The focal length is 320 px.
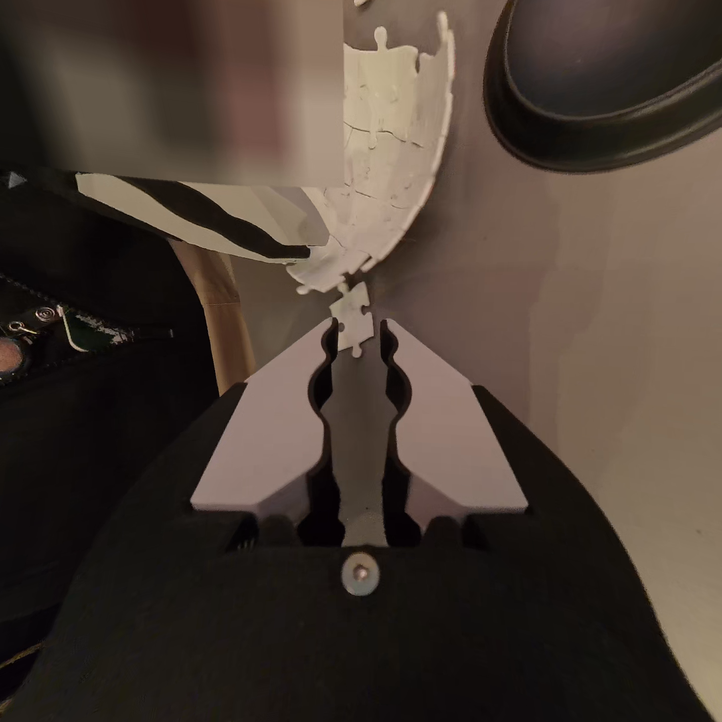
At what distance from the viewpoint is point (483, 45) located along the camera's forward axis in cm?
12.7

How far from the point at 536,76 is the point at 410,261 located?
76 mm

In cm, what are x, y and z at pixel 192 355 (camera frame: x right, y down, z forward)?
(-13.7, -0.5, 26.0)

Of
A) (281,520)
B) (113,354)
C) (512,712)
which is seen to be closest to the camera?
(512,712)

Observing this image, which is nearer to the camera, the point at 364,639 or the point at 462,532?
the point at 364,639

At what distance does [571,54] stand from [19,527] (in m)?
0.331

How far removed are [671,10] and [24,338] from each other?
12.62 inches

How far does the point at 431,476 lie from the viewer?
0.069m

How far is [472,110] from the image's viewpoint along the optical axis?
131 mm

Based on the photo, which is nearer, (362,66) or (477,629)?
(477,629)

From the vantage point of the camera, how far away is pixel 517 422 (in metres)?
0.083

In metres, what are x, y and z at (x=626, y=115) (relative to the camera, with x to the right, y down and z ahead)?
(0.078, -0.072, 0.093)

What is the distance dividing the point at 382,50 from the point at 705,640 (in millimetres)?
238

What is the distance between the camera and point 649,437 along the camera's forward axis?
10.4cm

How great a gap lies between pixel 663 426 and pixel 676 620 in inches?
2.37

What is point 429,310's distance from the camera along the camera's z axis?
14.8 cm

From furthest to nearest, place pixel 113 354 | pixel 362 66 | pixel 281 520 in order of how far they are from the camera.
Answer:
pixel 113 354 > pixel 362 66 > pixel 281 520

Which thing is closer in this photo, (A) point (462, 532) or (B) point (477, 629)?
(B) point (477, 629)

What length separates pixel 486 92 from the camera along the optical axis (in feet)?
0.412

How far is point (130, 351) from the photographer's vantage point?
0.751 ft

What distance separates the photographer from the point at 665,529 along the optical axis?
0.338 feet

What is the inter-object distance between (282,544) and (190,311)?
0.261m

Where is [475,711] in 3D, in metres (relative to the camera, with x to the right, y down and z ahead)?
(0.014, 0.041, 0.039)
